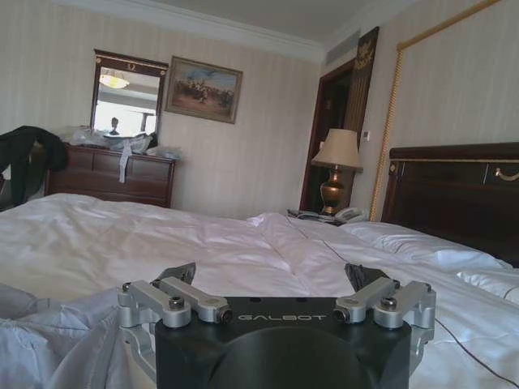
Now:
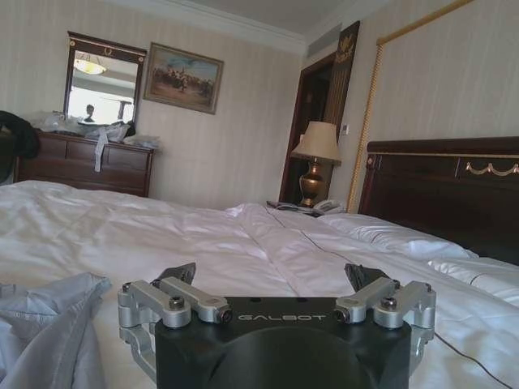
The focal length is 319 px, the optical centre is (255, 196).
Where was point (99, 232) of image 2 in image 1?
[125, 244]
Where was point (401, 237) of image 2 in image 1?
[428, 247]
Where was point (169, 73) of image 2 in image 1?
[189, 85]
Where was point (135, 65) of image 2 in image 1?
[157, 78]
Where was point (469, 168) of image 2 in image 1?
[498, 174]
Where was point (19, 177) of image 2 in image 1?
[49, 189]
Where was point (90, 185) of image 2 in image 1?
[115, 196]
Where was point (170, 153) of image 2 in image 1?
[191, 163]
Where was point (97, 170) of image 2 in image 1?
[122, 181]
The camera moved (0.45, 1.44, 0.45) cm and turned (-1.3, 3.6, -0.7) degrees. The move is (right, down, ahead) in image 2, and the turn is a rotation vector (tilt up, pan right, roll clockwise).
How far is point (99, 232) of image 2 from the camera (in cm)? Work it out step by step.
In image 1: (125, 244)
Lens distortion: small
With the camera's turn undone = (125, 244) rotated by (1.3, -3.6, 0.7) degrees = (101, 236)
Disparity in y = 236 - 232 = 4 px, too small to triangulate
Depth by eye ≈ 98.2 cm
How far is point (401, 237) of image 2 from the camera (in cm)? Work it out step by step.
In image 1: (428, 247)
Lens distortion: small
With the camera's turn undone = (428, 247) rotated by (1.3, -3.6, 0.7) degrees = (402, 240)
Disparity in y = 240 - 237 = 3 px, too small to triangulate
Depth by eye ≈ 147.4 cm
